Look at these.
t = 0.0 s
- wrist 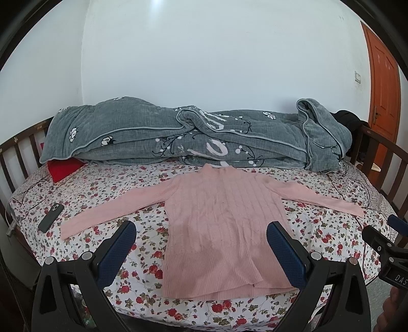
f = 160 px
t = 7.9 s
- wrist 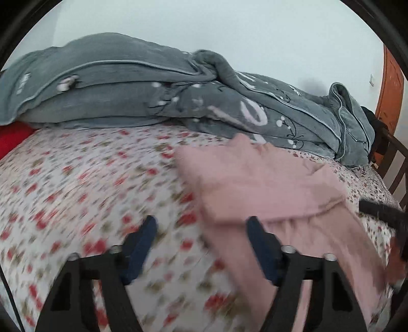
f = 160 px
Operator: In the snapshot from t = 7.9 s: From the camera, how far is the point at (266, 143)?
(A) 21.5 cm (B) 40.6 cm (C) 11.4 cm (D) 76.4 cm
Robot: B
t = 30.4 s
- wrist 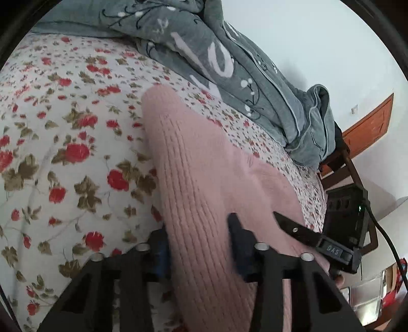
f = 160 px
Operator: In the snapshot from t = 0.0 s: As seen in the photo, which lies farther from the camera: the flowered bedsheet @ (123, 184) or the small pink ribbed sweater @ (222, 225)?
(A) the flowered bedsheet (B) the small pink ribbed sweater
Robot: A
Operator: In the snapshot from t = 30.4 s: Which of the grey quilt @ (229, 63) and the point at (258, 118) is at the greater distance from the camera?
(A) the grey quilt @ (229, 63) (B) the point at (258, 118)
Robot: B
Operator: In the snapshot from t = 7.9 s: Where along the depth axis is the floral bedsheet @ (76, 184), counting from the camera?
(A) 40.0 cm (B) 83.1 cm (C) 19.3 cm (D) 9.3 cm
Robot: C
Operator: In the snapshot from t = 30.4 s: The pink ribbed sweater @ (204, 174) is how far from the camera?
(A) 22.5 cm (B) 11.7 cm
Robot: B
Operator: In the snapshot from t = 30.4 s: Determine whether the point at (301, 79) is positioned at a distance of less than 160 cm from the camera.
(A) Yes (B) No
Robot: A
